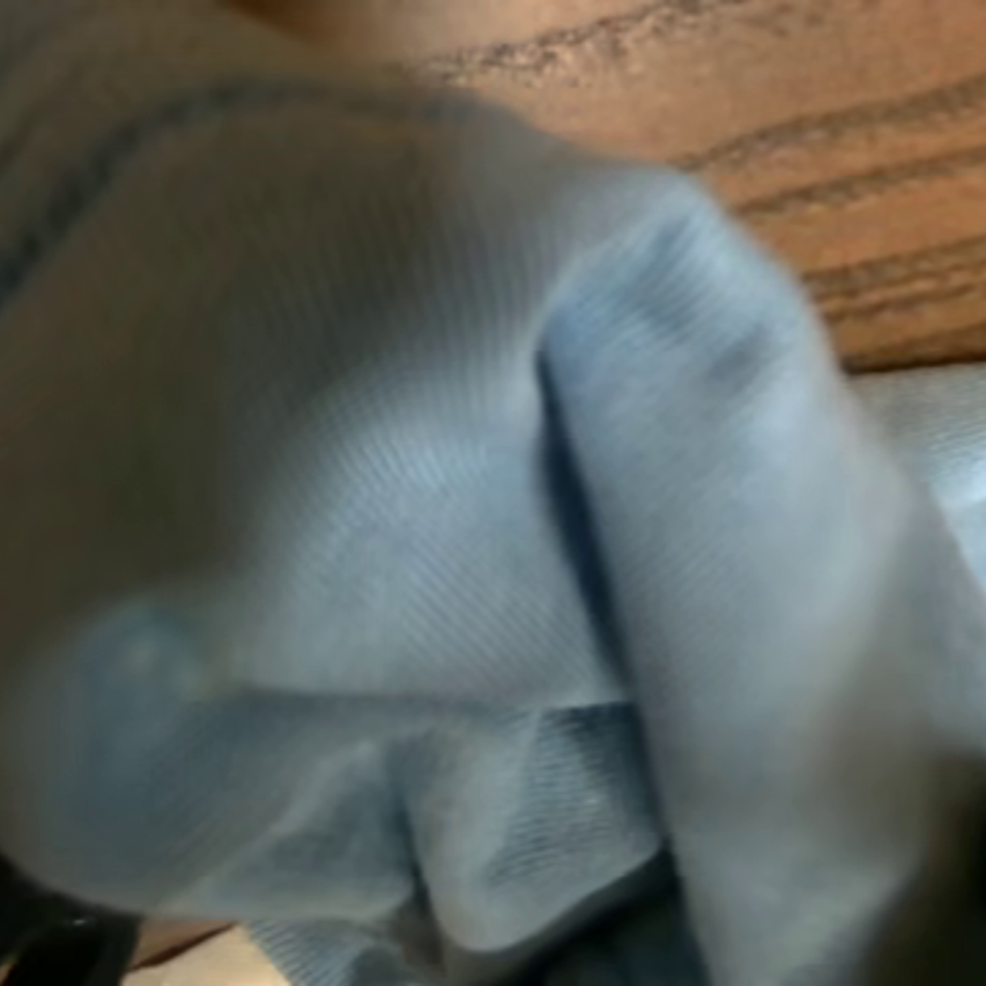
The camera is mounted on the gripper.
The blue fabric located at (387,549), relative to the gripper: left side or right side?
Left
